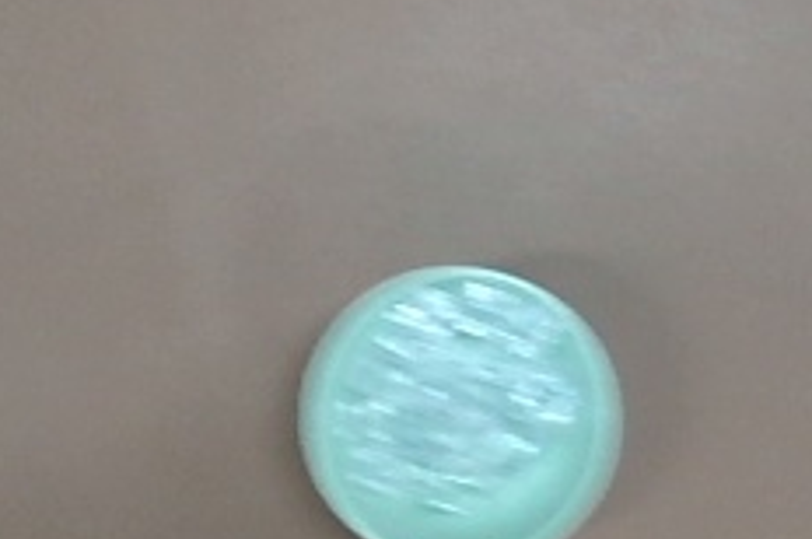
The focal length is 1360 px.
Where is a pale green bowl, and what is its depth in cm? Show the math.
Location: (505, 523)
Opposite edges: (304, 401), (620, 436)
Size in pixels = √((620 − 304)² + (436 − 401)²) = 318 px
Actual size ≈ 14.5 cm
Depth = focal length × actual size ÷ size in pixels = 1360 × 14.5 ÷ 318 = 62.0 cm
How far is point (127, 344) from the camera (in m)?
0.64
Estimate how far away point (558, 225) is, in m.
0.65
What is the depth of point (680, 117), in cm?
65.2
